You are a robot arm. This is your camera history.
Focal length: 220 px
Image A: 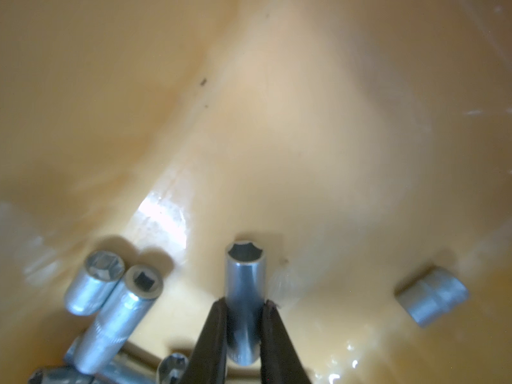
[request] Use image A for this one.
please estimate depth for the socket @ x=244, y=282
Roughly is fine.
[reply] approx. 84 millimetres
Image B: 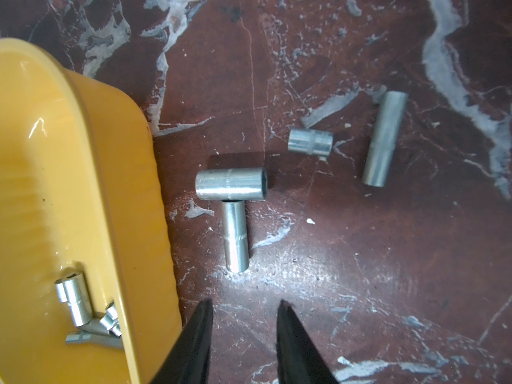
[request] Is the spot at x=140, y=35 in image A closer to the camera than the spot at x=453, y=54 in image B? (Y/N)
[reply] Y
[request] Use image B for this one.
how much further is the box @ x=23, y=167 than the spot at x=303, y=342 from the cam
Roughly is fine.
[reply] approx. 121 millimetres
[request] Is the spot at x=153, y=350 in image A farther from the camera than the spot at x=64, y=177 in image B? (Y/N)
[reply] N
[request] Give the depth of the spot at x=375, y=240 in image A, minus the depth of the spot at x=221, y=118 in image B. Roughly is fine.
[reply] -49 millimetres
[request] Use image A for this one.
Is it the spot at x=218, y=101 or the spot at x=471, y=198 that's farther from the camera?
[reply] the spot at x=471, y=198
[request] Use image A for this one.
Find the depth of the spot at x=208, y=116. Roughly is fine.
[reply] approx. 76 millimetres
